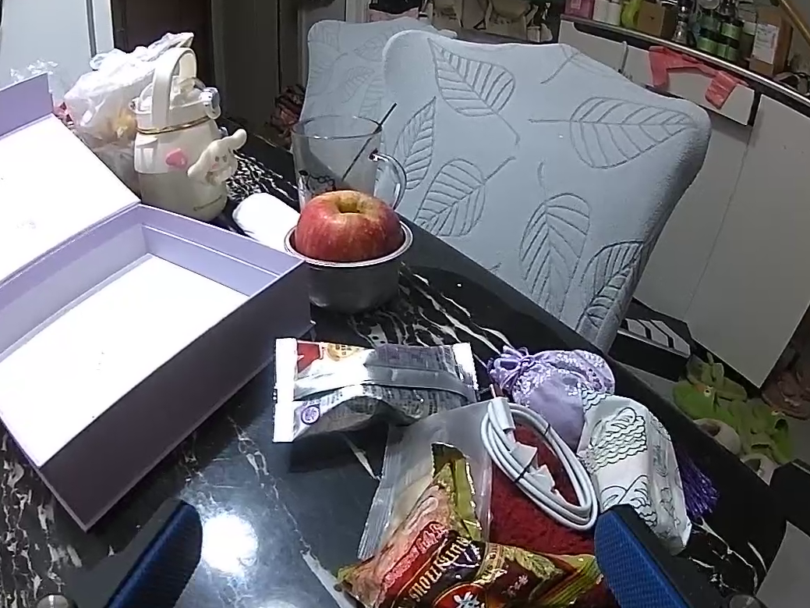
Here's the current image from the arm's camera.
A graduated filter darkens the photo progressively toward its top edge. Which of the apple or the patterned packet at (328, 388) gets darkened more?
the apple
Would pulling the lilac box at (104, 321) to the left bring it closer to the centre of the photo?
no
